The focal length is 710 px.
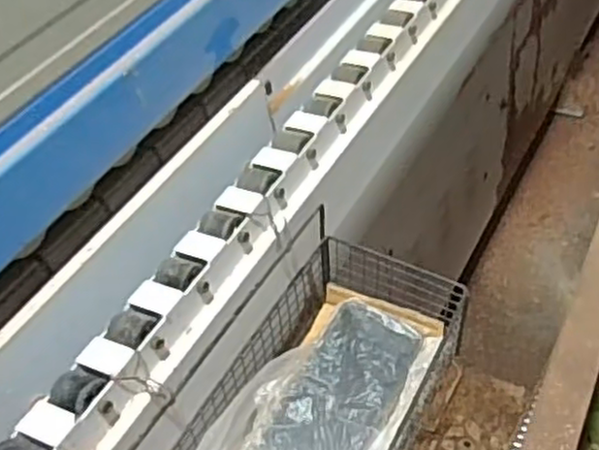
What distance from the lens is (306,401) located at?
0.547 meters

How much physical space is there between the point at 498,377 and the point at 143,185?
108.8 cm

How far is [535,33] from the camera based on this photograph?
1516mm

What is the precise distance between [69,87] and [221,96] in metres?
0.161

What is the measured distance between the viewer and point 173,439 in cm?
46.8

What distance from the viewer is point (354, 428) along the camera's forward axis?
52.5 centimetres

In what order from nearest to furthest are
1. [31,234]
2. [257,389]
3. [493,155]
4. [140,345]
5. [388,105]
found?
[140,345] → [31,234] → [257,389] → [388,105] → [493,155]

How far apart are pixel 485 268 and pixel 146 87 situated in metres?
1.233

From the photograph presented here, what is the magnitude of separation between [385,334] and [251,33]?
28.7cm

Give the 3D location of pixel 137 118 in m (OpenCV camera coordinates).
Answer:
(-0.116, -0.076, 0.545)

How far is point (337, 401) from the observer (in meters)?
0.545

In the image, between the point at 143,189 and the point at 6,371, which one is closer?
the point at 6,371

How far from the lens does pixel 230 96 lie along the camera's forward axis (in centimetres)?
64.1

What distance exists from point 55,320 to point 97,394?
4.71 inches

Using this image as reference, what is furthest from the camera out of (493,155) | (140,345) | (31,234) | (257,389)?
(493,155)

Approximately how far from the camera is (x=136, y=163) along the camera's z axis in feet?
1.854

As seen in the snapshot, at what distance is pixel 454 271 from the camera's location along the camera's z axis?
138.1 cm

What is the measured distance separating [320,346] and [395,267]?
0.090 m

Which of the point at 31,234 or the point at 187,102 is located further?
the point at 187,102

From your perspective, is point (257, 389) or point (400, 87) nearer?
point (257, 389)

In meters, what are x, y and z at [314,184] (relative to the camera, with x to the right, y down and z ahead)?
(0.013, -0.031, 0.576)

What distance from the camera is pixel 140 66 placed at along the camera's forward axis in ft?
1.764

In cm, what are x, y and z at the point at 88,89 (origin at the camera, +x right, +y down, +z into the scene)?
(-13.9, -8.9, 50.7)
